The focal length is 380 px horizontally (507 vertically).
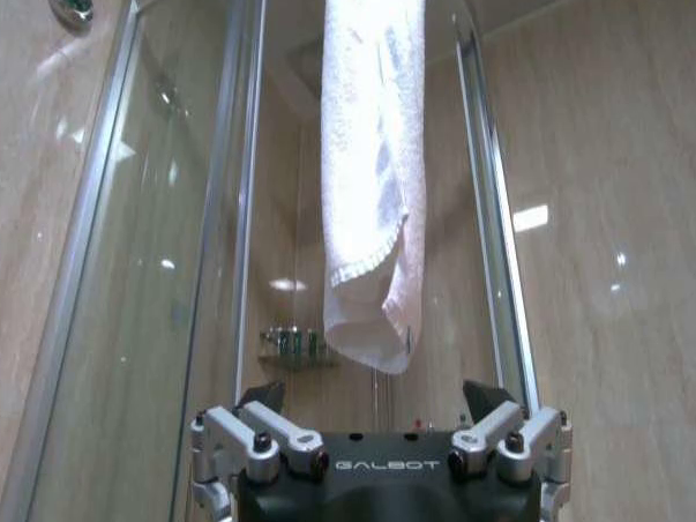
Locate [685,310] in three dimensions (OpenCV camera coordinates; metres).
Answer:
(0.887, 0.097, 0.963)

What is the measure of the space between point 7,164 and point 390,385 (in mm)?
1049

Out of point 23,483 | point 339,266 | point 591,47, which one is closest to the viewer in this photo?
point 339,266

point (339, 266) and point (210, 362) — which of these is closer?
point (339, 266)

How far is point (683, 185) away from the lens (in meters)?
1.047

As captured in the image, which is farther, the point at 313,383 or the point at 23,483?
the point at 313,383

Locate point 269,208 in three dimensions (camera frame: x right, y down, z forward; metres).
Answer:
(-0.307, -0.154, 1.475)

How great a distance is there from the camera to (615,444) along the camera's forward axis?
3.087ft

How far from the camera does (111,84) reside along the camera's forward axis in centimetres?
93.2

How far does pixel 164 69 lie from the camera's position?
100.1 centimetres

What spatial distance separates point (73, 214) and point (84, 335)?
21.9cm

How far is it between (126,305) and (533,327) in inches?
41.43

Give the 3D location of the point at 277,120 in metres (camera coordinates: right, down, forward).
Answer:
(-0.291, -0.434, 1.557)

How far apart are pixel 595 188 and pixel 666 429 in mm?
543

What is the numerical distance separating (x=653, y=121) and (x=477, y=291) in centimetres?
65.8

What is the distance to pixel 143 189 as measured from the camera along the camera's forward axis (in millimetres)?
862

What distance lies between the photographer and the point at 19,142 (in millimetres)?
763

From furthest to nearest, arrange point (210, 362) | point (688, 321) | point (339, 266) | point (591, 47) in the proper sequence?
1. point (591, 47)
2. point (688, 321)
3. point (210, 362)
4. point (339, 266)

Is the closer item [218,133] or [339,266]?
[339,266]

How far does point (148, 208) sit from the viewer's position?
0.828 metres

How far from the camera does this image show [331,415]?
136.5cm

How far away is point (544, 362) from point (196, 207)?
965 millimetres

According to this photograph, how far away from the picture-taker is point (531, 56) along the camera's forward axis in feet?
4.609
